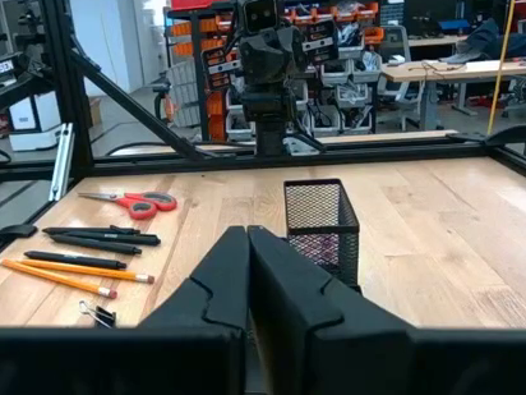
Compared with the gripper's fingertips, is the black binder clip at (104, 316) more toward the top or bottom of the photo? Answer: bottom
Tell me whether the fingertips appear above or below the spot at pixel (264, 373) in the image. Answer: above
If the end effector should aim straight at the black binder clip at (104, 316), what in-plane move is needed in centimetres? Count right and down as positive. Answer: [-10.4, 20.5]
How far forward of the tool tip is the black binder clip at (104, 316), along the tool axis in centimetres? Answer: 21.4
